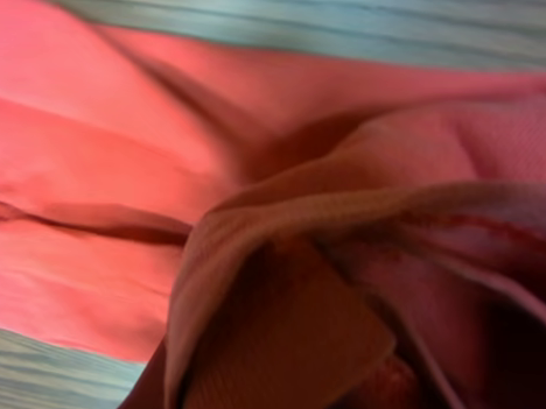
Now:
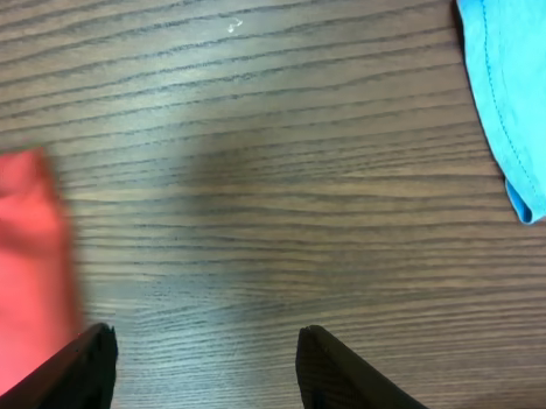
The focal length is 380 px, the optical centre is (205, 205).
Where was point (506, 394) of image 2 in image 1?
out of view
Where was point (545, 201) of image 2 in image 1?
out of view
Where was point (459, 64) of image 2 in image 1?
out of view
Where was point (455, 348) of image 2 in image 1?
out of view
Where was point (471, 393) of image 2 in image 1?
out of view
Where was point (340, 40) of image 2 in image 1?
out of view
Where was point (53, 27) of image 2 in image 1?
out of view
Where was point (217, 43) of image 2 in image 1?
out of view
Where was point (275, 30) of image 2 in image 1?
out of view
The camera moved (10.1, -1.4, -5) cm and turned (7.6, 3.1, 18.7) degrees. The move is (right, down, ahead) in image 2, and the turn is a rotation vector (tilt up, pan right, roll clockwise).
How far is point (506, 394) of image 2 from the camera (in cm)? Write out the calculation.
Match in image 1: out of view, so can't triangulate
Estimated depth ≈ 23.5 cm
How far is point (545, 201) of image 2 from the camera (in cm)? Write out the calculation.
Match in image 1: out of view, so can't triangulate
Estimated depth ≈ 20.0 cm
